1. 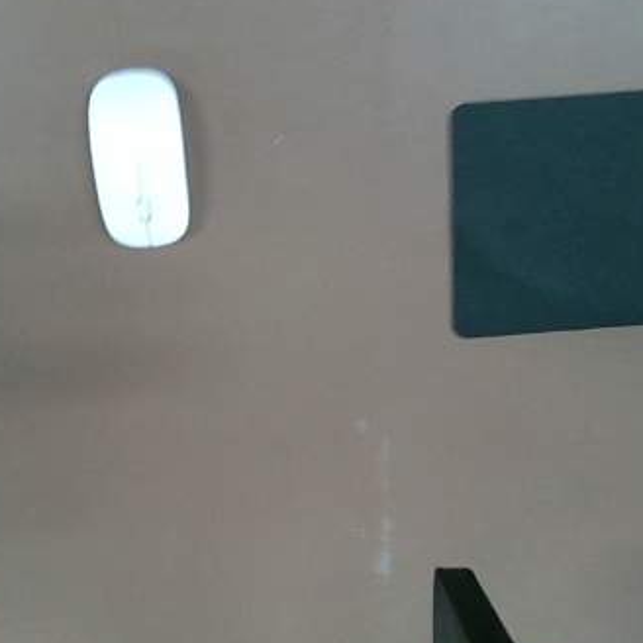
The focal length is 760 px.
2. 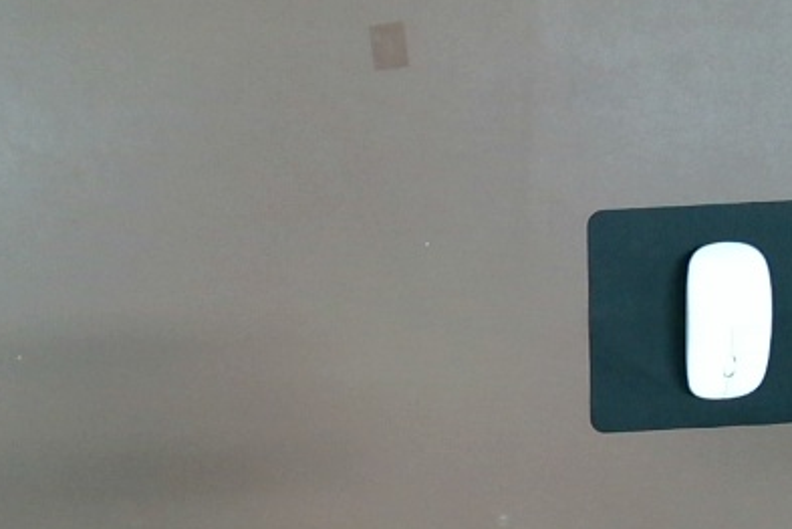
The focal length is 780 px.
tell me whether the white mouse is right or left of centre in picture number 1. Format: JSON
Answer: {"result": "left"}
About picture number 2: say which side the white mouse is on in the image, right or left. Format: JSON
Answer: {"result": "right"}
